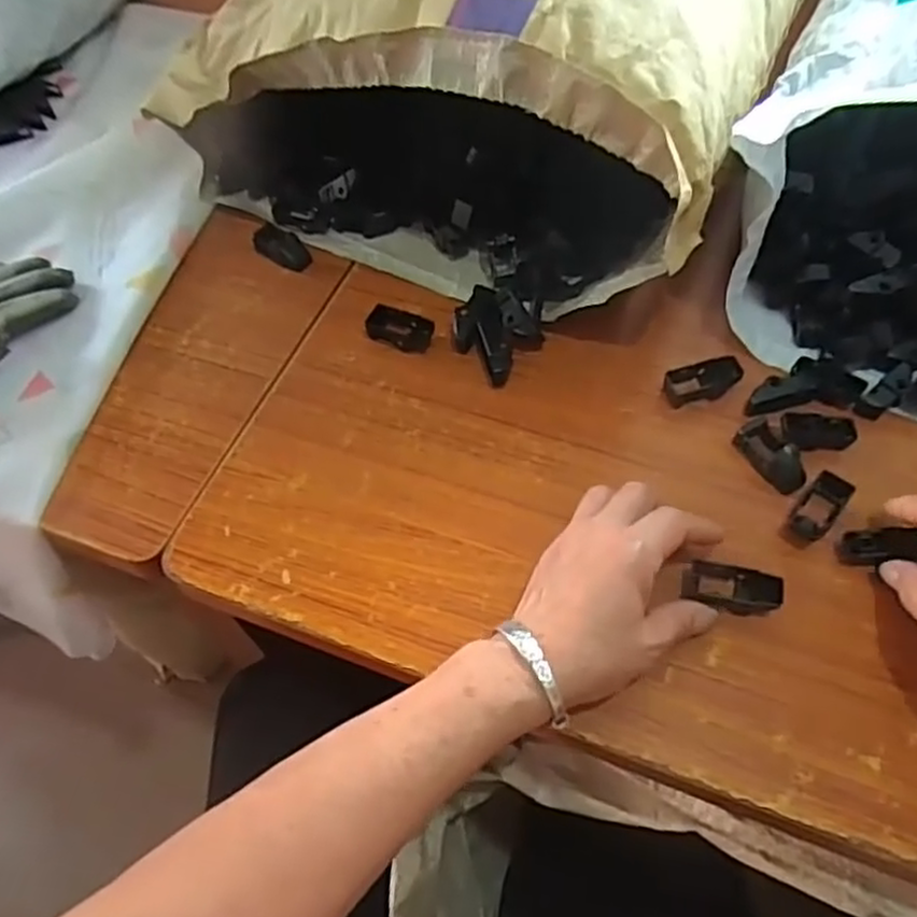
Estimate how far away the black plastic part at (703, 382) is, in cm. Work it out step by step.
Edges: (663, 393), (743, 370)
Actual span ≈ 5.8 cm
Apparent span = √((743 − 663)² + (393 − 370)²) = 83 px
Focal length ≈ 750 px
Depth = focal length × actual span / apparent span = 750 × 5.8 / 83 = 52.4 cm
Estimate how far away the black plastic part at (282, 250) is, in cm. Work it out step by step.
Edges: (255, 231), (310, 265)
Actual span ≈ 5.3 cm
Apparent span = √((310 − 255)² + (265 − 231)²) = 65 px
Depth = focal length × actual span / apparent span = 750 × 5.3 / 65 = 61.2 cm
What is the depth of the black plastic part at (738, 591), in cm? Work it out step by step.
Edges: (681, 579), (783, 600)
Actual span ≈ 6.1 cm
Apparent span = √((783 − 681)² + (600 − 579)²) = 104 px
Depth = focal length × actual span / apparent span = 750 × 6.1 / 104 = 44.0 cm
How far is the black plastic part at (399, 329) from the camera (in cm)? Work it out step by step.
Edges: (366, 318), (431, 340)
Actual span ≈ 5.2 cm
Apparent span = √((431 − 366)² + (340 − 318)²) = 69 px
Depth = focal length × actual span / apparent span = 750 × 5.2 / 69 = 56.5 cm
